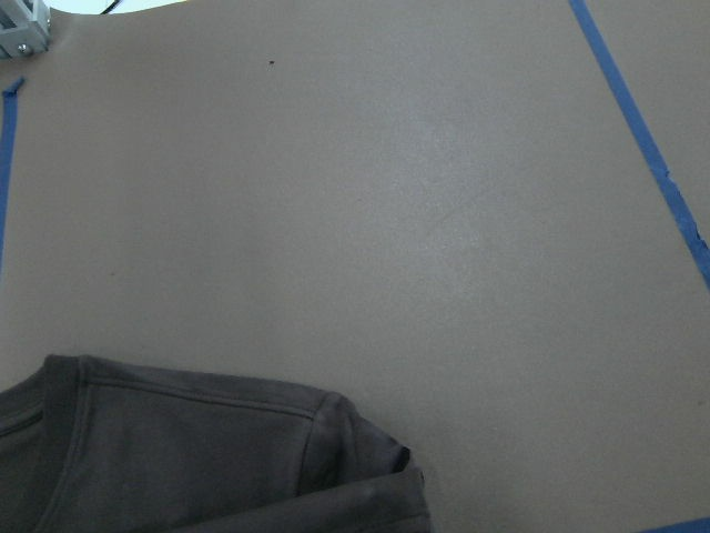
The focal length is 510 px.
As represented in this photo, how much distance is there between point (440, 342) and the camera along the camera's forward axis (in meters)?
0.272

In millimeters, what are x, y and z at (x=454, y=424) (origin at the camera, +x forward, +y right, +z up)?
(255, 49, -79)

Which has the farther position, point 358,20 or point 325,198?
point 358,20

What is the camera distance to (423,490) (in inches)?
9.56

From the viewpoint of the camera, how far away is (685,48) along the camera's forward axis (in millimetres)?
335

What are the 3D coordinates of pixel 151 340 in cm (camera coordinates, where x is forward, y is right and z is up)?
(28.5, -11.4, -4.2)

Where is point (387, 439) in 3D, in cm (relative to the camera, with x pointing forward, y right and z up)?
(25.0, 1.5, -8.5)

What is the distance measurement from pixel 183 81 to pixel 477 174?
0.212 m

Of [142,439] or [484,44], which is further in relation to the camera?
[484,44]

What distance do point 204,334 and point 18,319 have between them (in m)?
0.113

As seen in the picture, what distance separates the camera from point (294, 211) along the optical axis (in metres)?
0.310

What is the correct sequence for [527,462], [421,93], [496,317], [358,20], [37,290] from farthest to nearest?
[358,20], [421,93], [37,290], [496,317], [527,462]

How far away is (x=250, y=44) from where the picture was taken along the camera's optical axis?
36.6 cm

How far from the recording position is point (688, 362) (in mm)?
258

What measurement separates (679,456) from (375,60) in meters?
0.291

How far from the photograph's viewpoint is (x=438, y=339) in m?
0.273

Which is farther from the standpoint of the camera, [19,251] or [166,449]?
[19,251]

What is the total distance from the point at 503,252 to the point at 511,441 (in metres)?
0.101

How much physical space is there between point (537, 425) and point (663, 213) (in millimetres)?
143

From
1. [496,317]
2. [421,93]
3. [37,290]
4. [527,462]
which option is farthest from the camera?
[421,93]

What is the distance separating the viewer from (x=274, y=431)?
0.851 ft

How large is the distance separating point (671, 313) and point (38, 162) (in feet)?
1.293

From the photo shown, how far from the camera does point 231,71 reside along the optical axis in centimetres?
35.8
